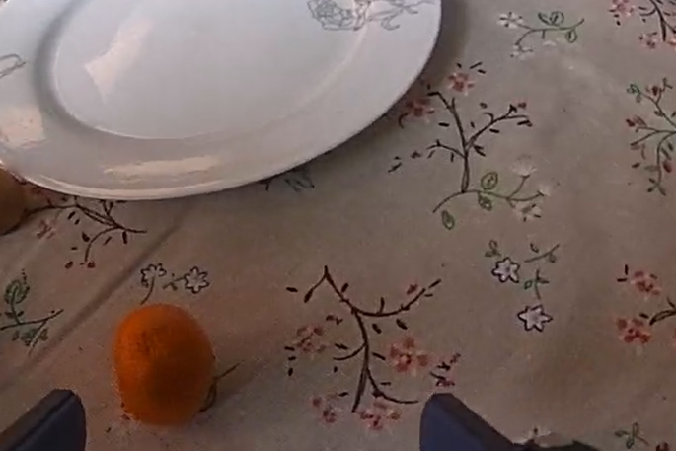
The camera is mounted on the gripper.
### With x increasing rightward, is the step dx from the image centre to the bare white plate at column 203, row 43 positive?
no

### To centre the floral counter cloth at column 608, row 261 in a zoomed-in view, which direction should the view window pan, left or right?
right

